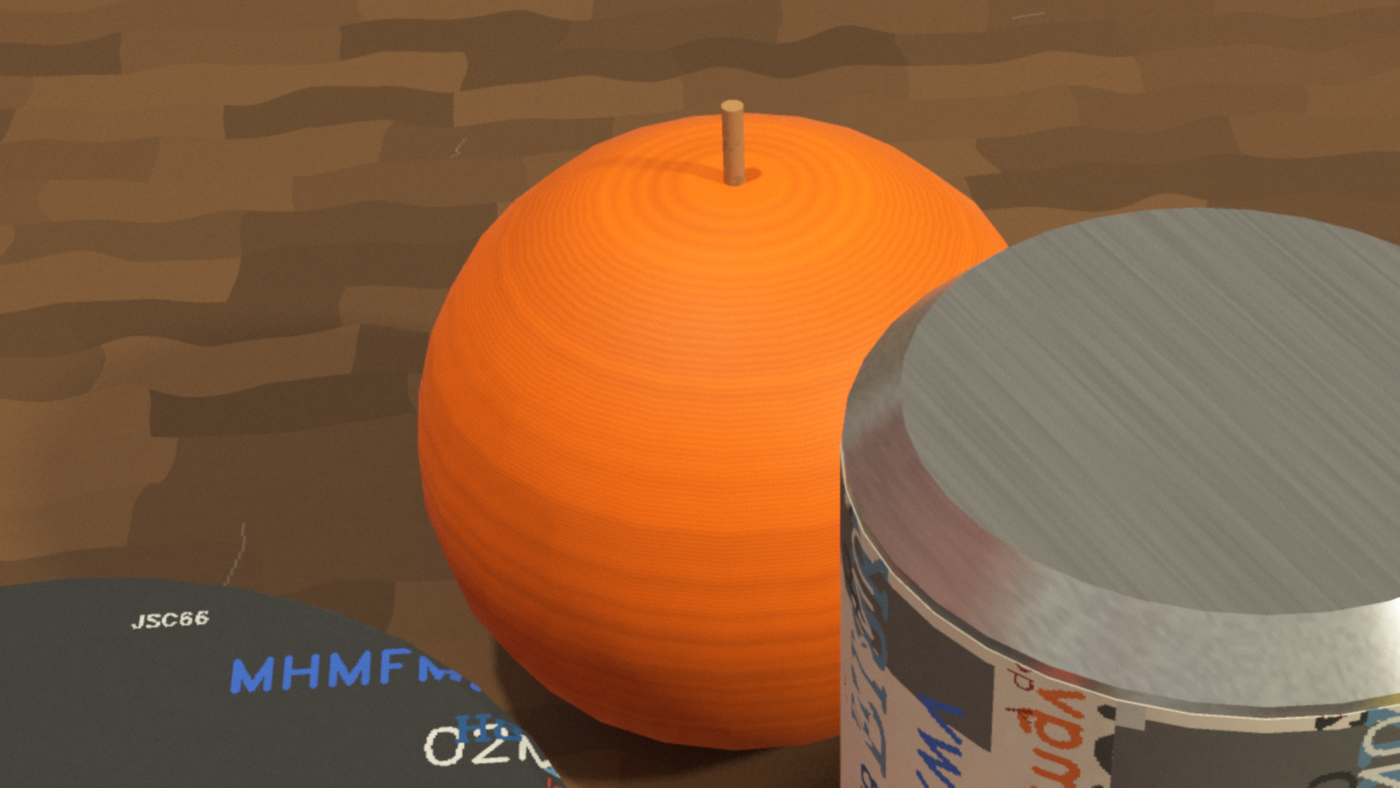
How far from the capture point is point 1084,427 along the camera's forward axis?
0.616ft

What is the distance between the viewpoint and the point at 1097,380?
0.629 ft

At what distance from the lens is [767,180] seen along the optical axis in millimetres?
321

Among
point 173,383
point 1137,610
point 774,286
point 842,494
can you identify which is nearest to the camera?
point 1137,610

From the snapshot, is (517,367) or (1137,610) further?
(517,367)

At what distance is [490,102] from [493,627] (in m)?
0.16

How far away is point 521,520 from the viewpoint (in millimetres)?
315

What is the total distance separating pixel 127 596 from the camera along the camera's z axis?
214mm

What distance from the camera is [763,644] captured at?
0.31m

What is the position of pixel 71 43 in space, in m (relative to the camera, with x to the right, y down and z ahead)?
(-0.112, -0.063, 0.496)

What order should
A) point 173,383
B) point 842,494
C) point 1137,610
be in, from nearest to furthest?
1. point 1137,610
2. point 842,494
3. point 173,383

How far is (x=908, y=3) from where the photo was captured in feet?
1.63

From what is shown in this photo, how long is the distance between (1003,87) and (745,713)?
0.18 metres

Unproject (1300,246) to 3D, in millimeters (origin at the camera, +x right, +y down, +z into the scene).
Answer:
(44, -11, 203)

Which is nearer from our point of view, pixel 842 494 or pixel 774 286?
pixel 842 494

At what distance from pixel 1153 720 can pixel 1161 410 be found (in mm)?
24

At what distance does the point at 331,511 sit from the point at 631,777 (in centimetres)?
6.9

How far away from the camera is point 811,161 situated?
0.33 m

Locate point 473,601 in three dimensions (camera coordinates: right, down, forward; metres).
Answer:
(-0.027, 0.025, 0.334)

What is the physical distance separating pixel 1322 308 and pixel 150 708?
9.0cm

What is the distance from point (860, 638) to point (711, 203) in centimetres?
13.0

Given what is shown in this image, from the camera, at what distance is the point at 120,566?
38.4 cm

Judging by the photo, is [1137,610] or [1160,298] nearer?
[1137,610]
